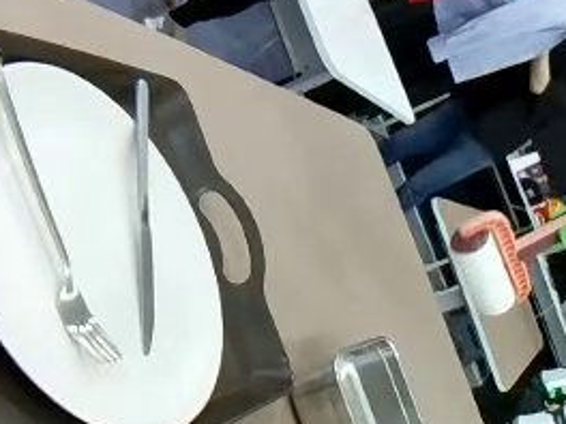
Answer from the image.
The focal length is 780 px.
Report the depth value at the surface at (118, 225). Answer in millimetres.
Around 533 millimetres.
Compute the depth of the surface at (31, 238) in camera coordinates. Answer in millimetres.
Looks like 445 millimetres.
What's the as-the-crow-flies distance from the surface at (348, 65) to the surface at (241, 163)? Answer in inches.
Just about 27.9 inches.
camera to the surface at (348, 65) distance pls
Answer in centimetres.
The surface at (348, 65) sits about 144.4 centimetres away.
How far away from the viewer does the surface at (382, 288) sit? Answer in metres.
I'd say 1.030 metres.
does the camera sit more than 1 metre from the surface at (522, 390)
Yes.
